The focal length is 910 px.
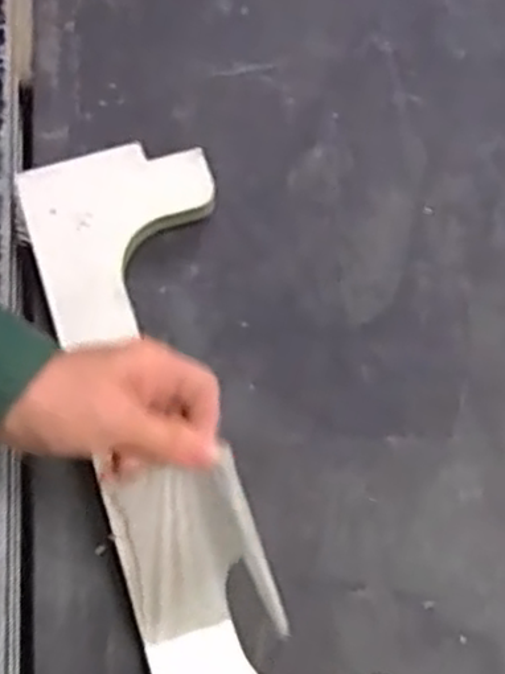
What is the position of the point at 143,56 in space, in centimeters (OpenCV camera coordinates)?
(-8.5, -21.8, 69.8)

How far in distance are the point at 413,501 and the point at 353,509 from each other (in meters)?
0.04

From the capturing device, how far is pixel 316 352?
60.1 centimetres

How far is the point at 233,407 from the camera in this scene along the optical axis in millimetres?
582

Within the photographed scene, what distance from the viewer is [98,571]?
0.53 metres

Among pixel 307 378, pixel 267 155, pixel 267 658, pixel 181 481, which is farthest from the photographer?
pixel 267 155

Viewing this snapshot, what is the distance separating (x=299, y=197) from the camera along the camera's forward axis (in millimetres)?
654

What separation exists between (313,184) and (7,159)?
218 mm

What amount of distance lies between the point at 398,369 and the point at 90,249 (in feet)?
0.71

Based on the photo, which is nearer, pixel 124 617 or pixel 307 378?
pixel 124 617

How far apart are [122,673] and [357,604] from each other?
0.458 feet

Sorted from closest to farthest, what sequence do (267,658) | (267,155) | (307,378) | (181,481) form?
(181,481), (267,658), (307,378), (267,155)

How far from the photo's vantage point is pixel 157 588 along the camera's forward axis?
18.75 inches

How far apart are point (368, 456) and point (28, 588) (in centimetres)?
22.0

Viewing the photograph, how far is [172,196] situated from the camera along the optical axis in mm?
616

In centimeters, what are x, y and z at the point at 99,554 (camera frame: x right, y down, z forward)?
(-9.0, 12.8, 53.7)

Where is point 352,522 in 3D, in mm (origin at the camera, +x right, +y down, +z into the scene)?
(60, 112, 562)

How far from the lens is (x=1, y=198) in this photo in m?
0.61

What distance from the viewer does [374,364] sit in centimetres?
60.2

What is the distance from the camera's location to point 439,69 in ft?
2.34

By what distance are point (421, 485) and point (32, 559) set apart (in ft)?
0.78

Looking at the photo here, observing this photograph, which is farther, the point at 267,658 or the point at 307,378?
the point at 307,378

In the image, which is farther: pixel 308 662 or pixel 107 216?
pixel 107 216
